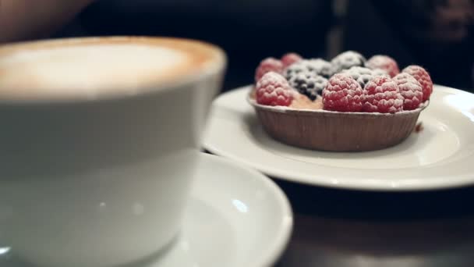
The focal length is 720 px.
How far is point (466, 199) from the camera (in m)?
0.28
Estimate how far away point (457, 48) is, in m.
0.49
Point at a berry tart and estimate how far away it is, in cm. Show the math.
Location: (340, 101)
Edges: (248, 99), (429, 102)
Apparent size = sqrt((429 - 248)^2 + (102 - 99)^2) = 181 px
Physical size: about 9.0 cm
Distance from the camera = focal length * physical size / apparent size = 720 * 9.0 / 181 = 35.8 cm
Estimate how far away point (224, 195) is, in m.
0.28
